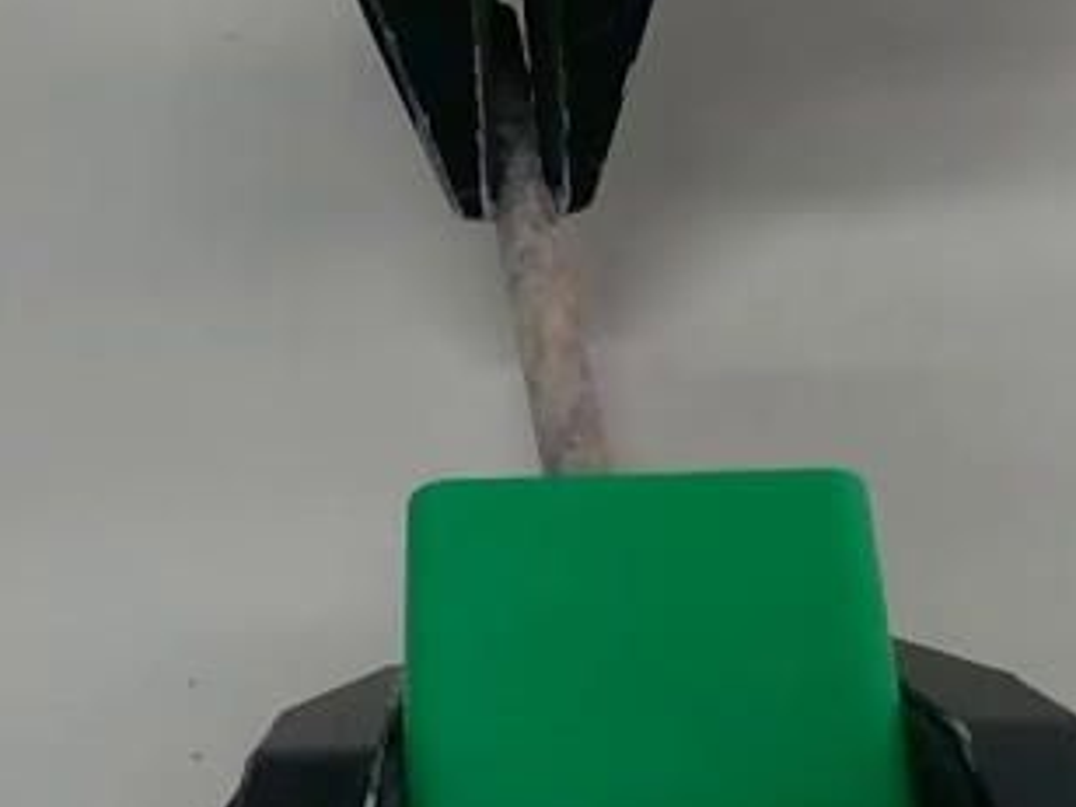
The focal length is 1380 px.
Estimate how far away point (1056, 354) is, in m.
0.116
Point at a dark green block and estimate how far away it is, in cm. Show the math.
Location: (658, 728)
Endpoints: (406, 722), (898, 709)
Size in the image = √((898 − 406)² + (722 − 709)²) = 492 px
Physical size ≈ 2.7 cm
Depth = focal length × physical size ÷ size in the image = 1380 × 2.7 ÷ 492 = 7.6 cm
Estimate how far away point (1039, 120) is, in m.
0.127
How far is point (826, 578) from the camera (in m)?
0.079
